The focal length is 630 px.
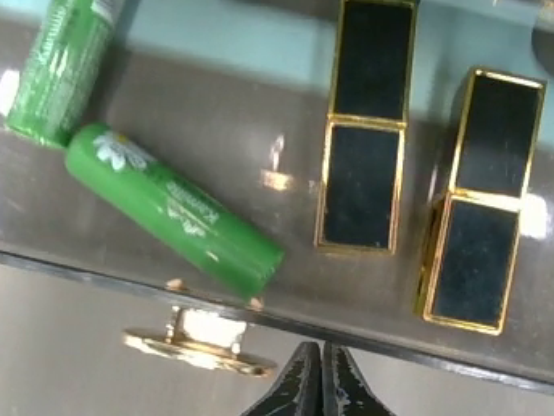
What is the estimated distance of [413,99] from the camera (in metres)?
0.206

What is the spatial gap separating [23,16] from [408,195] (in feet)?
0.450

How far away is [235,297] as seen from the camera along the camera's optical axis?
0.669ft

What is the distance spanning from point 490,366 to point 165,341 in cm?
10.6

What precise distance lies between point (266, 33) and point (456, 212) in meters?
0.085

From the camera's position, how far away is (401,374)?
0.199 m

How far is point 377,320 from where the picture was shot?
201 mm

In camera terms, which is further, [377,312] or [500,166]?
[377,312]

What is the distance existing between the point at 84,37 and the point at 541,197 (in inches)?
5.94

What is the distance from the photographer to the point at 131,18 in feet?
0.698

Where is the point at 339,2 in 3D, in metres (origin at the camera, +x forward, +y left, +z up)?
(0.211, -0.021, 0.066)

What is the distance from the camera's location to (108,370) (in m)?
0.204

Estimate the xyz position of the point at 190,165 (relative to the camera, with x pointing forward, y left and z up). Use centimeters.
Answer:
(20.9, 2.7, 1.3)

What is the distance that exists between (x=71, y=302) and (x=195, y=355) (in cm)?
4.3

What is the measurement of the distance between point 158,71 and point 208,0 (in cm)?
2.8

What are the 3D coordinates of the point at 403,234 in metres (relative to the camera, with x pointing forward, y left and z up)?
(0.202, -0.041, -0.009)

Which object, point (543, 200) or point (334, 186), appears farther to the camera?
point (543, 200)

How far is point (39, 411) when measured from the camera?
0.204 m

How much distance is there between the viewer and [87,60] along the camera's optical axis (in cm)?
19.7

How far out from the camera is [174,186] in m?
0.194
